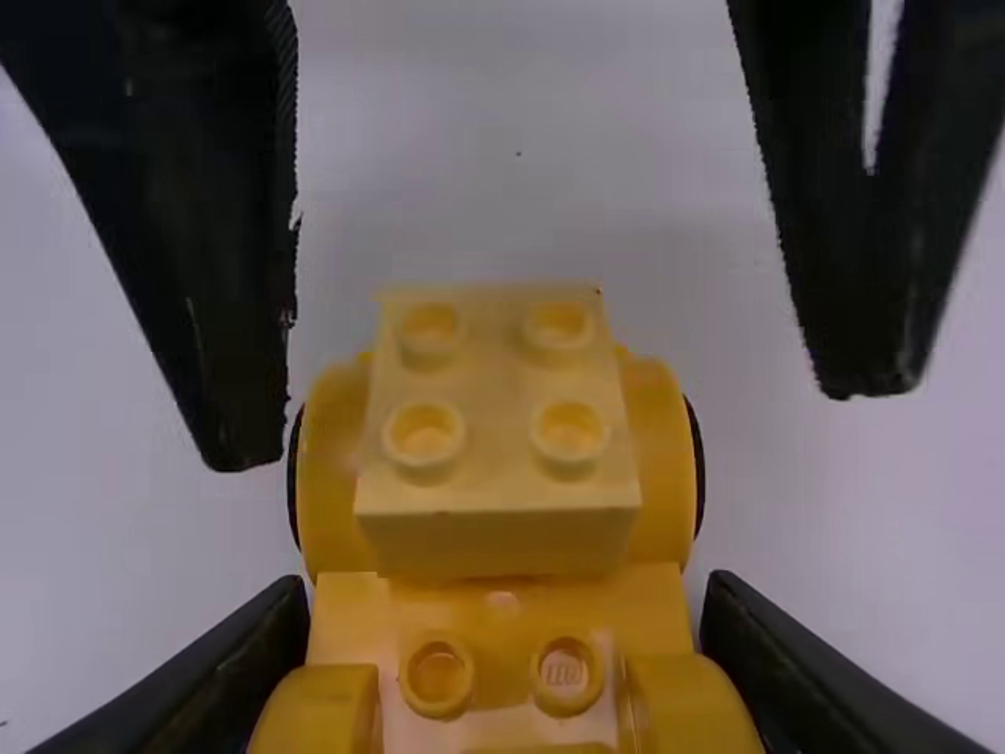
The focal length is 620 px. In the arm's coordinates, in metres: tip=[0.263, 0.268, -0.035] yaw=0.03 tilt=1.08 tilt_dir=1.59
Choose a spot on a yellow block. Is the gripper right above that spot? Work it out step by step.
Yellow block: at (497, 454)
Where the gripper would land: (508, 610)
Offset right in the image ≈ -0.002 m
Offset up in the image ≈ 0.008 m
Image right, in the arm's axes = (cos(yaw), sin(yaw)) = (cos(0.03), sin(0.03)) = (1.000, 0.030)
Image up, in the arm's axes = (-sin(yaw), cos(yaw)) = (-0.030, 1.000)
Move = offset right × image right + offset up × image up = -0.002 × (1.000, 0.030) + 0.008 × (-0.030, 1.000) = (-0.002, 0.008) m
Target = tip + move = (0.263, 0.268) + (-0.002, 0.008) = (0.261, 0.276) m
Length of the move = √((-0.002)² + 0.008²) = 0.008 m
Lined up (within 0.02 m)? 0.008 < 0.02, so yes
